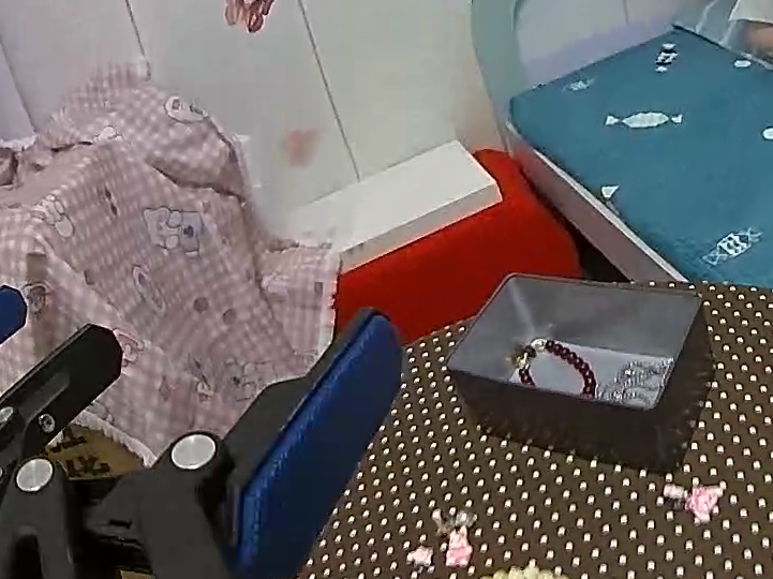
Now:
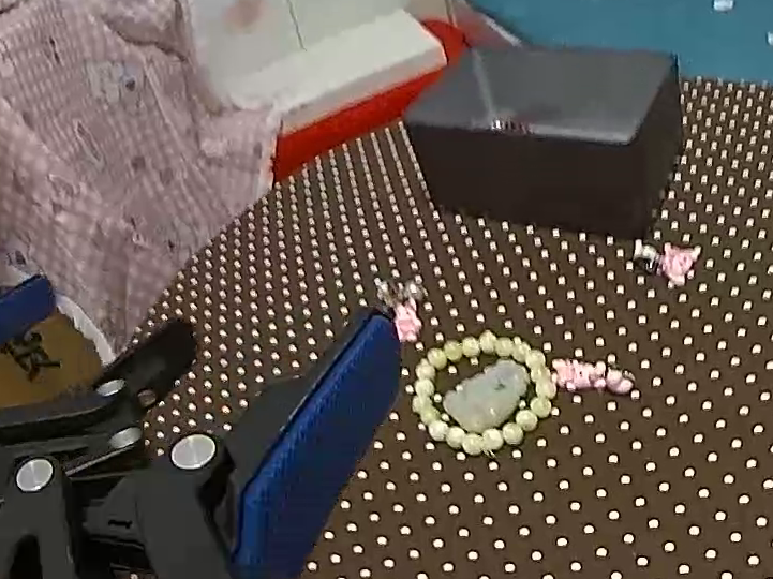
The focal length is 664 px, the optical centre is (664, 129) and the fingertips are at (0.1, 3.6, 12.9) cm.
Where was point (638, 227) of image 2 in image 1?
[667, 460]
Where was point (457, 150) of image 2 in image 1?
[497, 390]
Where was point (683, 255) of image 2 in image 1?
[708, 492]
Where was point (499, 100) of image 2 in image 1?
[537, 318]
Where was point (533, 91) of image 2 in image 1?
[569, 311]
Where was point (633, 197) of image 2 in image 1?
[661, 430]
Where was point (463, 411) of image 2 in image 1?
out of view
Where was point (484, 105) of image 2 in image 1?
[522, 323]
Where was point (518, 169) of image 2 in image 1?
[550, 414]
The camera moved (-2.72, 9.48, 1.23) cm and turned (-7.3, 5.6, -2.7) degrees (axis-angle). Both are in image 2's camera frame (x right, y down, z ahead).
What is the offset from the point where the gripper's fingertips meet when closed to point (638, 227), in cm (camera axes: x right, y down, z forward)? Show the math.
Match in image 1: (667, 460)
Lens distortion: too large to triangulate
Depth ≈ 36.0 cm
Right of the camera = (x - centre x) · depth / focal length = (638 - 664) · 36.0 / 664 = -1.4 cm
Down from the camera = (y - centre y) · depth / focal length = (227 - 129) · 36.0 / 664 = 5.3 cm
Offset = (right, down, depth) - fingertips = (-1.4, 5.3, 36.0) - (0.1, 3.6, 12.9) = (-1.5, 1.7, 23.1) cm
Between the fingers? no
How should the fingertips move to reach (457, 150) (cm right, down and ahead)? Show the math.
Match in image 1: (497, 390)
Lens distortion: too large to triangulate
Depth ≈ 36.1 cm
Right of the camera ≈ -11.7 cm
Down from the camera ≈ 1.2 cm
Offset = (right, down, depth) - fingertips = (-11.7, 1.2, 36.1) - (0.1, 3.6, 12.9) = (-11.8, -2.4, 23.2) cm
Between the fingers? no
